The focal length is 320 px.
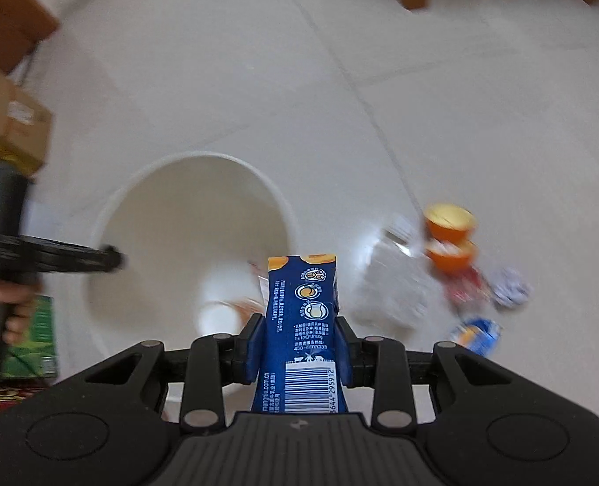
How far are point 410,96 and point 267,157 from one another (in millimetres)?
317

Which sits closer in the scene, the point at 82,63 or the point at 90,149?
the point at 90,149

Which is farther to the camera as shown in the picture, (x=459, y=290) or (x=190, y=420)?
(x=459, y=290)

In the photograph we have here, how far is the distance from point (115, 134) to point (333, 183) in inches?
23.01

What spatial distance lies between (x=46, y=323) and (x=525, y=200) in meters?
1.056

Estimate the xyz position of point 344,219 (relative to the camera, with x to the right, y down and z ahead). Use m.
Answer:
(0.076, -0.039, 0.552)

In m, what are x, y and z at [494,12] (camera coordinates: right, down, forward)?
(0.547, -0.652, 0.627)

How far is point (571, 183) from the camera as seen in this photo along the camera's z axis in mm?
481

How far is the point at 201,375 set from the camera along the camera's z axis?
7.5 cm

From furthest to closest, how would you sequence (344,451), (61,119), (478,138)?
1. (61,119)
2. (478,138)
3. (344,451)

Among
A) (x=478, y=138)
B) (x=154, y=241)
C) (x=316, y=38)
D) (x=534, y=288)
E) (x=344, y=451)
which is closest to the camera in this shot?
(x=344, y=451)

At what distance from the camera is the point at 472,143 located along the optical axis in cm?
54.4

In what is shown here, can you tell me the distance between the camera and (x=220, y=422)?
0.057 m

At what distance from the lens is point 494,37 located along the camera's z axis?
60.2cm

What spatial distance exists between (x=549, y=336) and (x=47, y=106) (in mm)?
1568

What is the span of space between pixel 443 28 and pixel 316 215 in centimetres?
59.4

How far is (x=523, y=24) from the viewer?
1.969 feet

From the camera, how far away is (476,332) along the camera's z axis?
0.425 m

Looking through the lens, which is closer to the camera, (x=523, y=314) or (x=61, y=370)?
(x=523, y=314)

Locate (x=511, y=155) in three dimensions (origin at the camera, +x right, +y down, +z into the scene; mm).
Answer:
(407, -169, 523)

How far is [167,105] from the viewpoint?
709mm

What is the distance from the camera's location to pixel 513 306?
0.456 m

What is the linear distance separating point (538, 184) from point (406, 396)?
626mm
